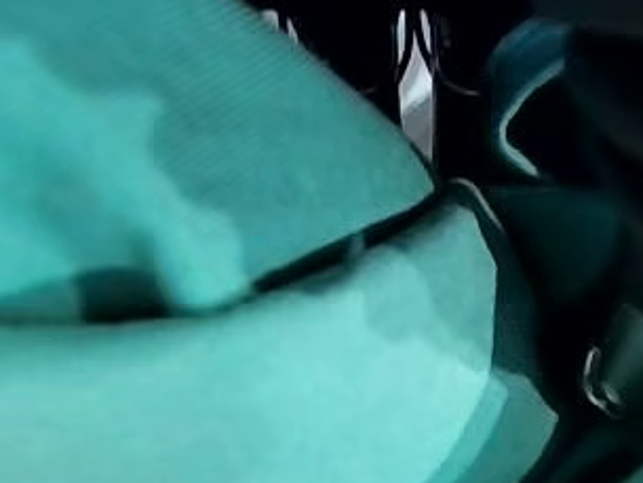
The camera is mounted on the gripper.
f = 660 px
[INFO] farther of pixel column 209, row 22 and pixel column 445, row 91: pixel column 445, row 91
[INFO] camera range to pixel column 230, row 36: 76 mm
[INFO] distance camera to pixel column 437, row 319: 75 mm
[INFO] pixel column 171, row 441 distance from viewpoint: 68 mm
